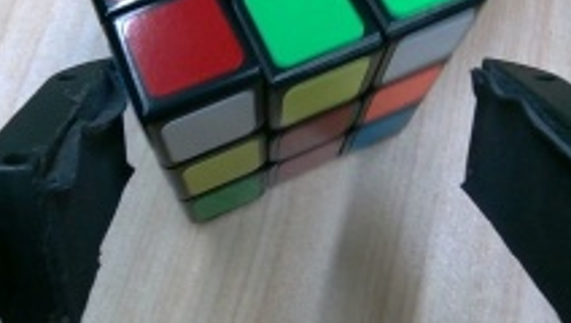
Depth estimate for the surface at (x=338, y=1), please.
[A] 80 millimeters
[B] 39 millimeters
A
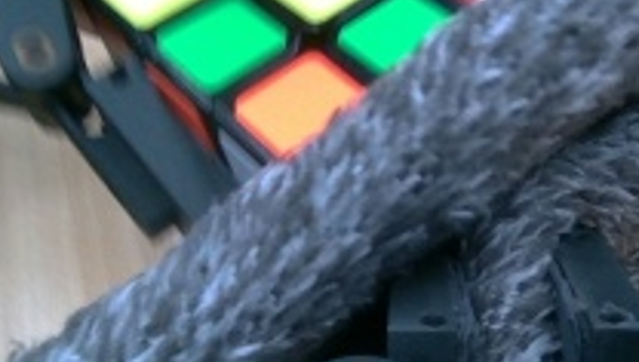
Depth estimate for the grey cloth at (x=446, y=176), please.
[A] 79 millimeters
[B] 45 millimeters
A
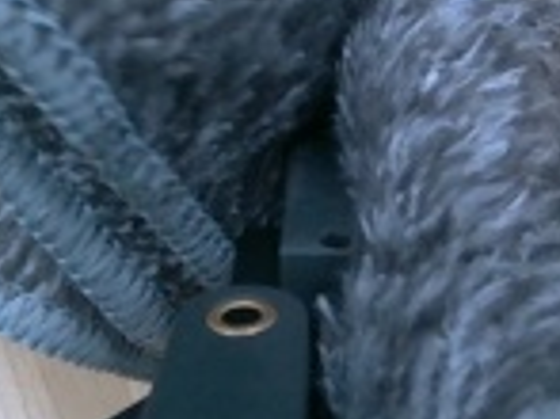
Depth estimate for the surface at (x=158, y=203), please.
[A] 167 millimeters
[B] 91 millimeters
B
